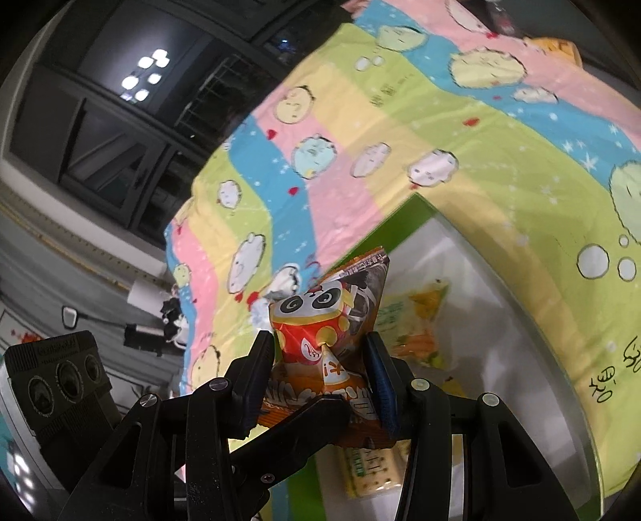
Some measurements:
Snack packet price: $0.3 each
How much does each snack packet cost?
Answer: $0.3 each
Which is more close to camera, the striped cartoon cloth near x=501, y=132 or the orange panda snack packet near x=333, y=333?
Answer: orange panda snack packet
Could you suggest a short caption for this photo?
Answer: Robot gripper holding a panda snack packet
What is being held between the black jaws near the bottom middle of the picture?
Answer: It is a shiny snack packet with a cartoon panda on it.
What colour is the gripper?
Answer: The gripper is black.
How far is point x=296, y=343 to the striped cartoon cloth near x=501, y=132? Use mm. Leave out the unit.
Answer: 336
What's the range from the camera to point x=273, y=433? Use mm. Leave out the unit.
Answer: 70
Am I right that point x=383, y=312 is closer to the camera than point x=474, y=383, or not?
Answer: No.
